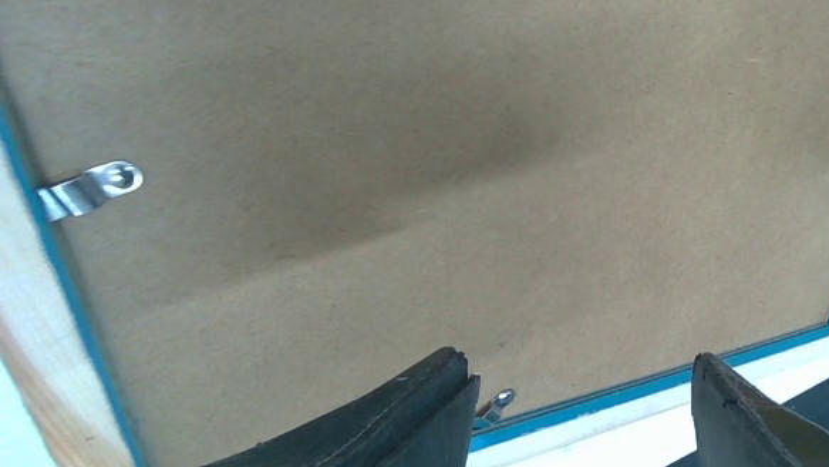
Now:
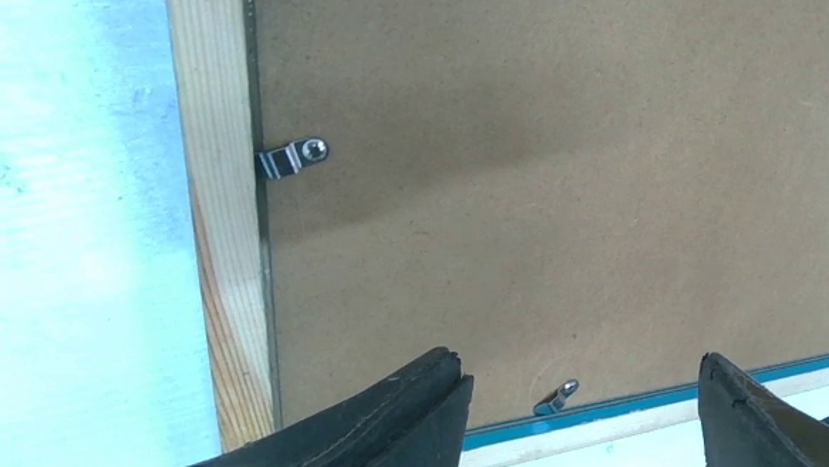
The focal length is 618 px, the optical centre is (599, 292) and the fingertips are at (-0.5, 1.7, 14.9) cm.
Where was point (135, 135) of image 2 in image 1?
out of view
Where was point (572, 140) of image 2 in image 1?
[461, 131]
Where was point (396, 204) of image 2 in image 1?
[245, 228]
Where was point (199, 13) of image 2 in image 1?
out of view
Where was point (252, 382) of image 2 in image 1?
[101, 446]
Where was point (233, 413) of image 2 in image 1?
out of view
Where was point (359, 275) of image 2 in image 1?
[218, 311]
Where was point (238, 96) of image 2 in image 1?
out of view
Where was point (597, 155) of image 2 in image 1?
[497, 146]
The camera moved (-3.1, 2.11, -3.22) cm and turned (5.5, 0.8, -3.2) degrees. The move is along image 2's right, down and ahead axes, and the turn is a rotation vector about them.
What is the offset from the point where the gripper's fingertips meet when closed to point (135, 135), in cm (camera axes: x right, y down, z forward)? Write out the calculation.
Match in image 1: out of view, so can't triangulate
Depth ≈ 15.6 cm
Right of the camera ≈ -11.9 cm
Down from the camera ≈ -4.0 cm
From the fingertips = (right, down, depth) - fingertips = (-11.9, -4.0, 15.6) - (-0.5, 1.7, 14.9) = (-11.4, -5.7, 0.7) cm
Between the fingers? no
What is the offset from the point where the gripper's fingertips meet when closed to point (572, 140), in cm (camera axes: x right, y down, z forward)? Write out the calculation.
Match in image 1: (461, 131)
Lens distortion: small
Corrected for the turn = (461, 131) rotated by (-5.5, -0.8, 3.2) degrees = (462, 185)
Shift in x = 462 - 572 = -110 px
Pixels from centre = 462 - 599 = -137 px
Depth = (focal length × move right - pixels from centre × move ahead) / shift = (618 × (-3.1) - (-137) × (-3.22)) / (-110) = (-1915.8 - 441.14) / (-110) = -2356.94 / (-110) = 21.4 cm
Right of the camera = (x - centre x) × depth / focal length = (572 - 599) × 21.4 / 618 = -0.9 cm
Down from the camera = (y - centre y) × depth / focal length = (140 - 292) × 21.4 / 618 = -5.3 cm
From the fingertips = (right, down, depth) - fingertips = (-0.9, -5.3, 21.4) - (-0.5, 1.7, 14.9) = (-0.4, -7.0, 6.5) cm
Between the fingers? no
